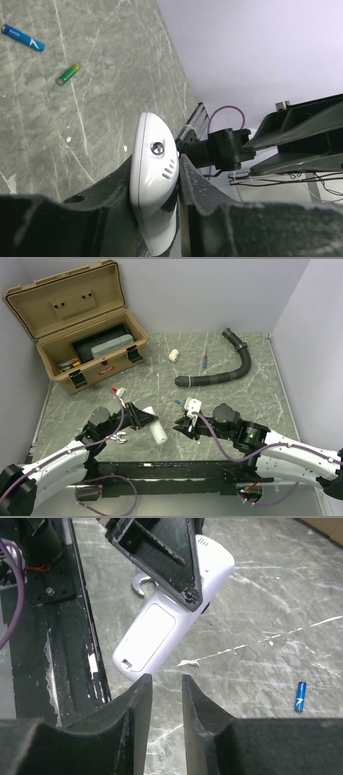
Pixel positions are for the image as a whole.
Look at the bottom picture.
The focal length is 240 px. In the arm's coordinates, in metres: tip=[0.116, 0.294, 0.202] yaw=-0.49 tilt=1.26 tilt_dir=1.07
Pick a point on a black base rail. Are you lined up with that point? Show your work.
Black base rail: at (69, 628)
Where the gripper would land if it went straight down: (168, 716)
Gap right in the picture ≈ -0.153 m
Gap up in the picture ≈ 0.130 m
Picture right, in the arm's axes = (cos(yaw), sin(yaw)) = (cos(-0.49), sin(-0.49)) = (0.882, -0.471)
Picture up, in the arm's axes = (-sin(yaw), cos(yaw)) = (0.471, 0.882)
Move = gap right × picture right + gap up × picture up = -0.153 × (0.882, -0.471) + 0.130 × (0.471, 0.882) = (-0.074, 0.187) m
New position = tip + move = (0.116, 0.294) + (-0.074, 0.187) = (0.042, 0.481) m
Length of the move = √((-0.074)² + 0.187²) = 0.201 m
Lined up (within 0.02 m)? 0.201 ≥ 0.02, so no
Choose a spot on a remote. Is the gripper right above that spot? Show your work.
Remote: at (166, 630)
Where the gripper would land if it went straight down: (168, 716)
Gap right in the picture ≈ -0.001 m
Gap up in the picture ≈ 0.051 m
Picture right, in the arm's axes = (cos(yaw), sin(yaw)) = (cos(-0.49), sin(-0.49)) = (0.882, -0.471)
Picture up, in the arm's axes = (-sin(yaw), cos(yaw)) = (0.471, 0.882)
Move = gap right × picture right + gap up × picture up = -0.001 × (0.882, -0.471) + 0.051 × (0.471, 0.882) = (0.023, 0.045) m
New position = tip + move = (0.116, 0.294) + (0.023, 0.045) = (0.139, 0.339) m
Length of the move = √(0.023² + 0.045²) = 0.051 m
Lined up (within 0.02 m)? 0.051 ≥ 0.02, so no
